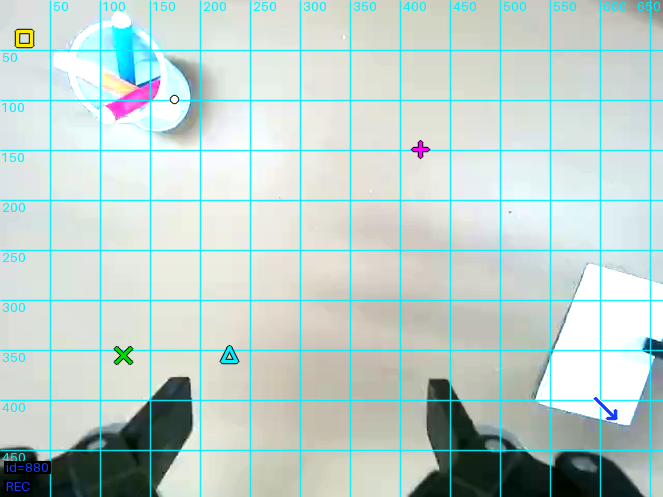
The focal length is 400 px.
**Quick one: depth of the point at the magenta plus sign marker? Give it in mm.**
507

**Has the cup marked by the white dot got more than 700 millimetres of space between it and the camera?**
no

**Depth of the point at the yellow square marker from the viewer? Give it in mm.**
458

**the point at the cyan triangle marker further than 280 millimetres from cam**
yes

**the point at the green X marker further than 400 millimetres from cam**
yes

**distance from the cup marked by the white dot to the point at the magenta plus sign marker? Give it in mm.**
293

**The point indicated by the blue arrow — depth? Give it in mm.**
597

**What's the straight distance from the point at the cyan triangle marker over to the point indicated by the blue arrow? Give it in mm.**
577

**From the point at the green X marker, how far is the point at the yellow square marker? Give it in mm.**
399

